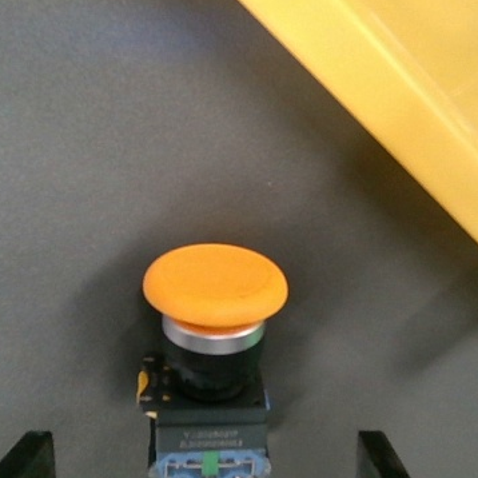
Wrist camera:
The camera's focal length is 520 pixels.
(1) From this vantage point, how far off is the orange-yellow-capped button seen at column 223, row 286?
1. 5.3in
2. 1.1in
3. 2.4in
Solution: 1. 5.3in
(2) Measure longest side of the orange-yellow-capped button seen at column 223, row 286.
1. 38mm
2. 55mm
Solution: 1. 38mm
